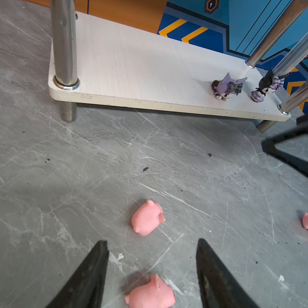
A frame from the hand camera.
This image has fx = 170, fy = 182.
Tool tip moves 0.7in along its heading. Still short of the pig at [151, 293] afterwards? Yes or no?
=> yes
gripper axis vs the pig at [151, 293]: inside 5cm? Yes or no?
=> no
